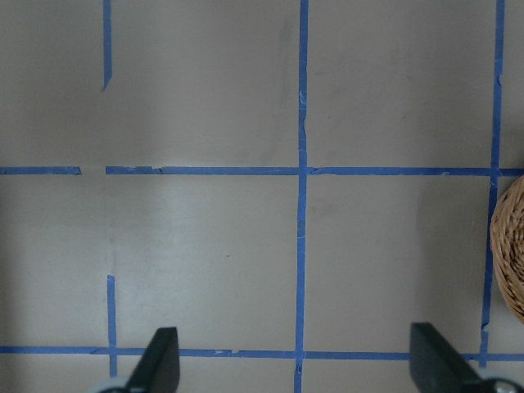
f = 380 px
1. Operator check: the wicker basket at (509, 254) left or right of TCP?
right
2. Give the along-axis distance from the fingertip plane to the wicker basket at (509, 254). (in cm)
24.5
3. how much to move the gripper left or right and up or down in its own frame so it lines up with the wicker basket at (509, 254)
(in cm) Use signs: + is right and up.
(24.9, -2.8)
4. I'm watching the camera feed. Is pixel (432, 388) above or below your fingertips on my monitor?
below
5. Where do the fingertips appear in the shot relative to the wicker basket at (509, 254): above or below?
below
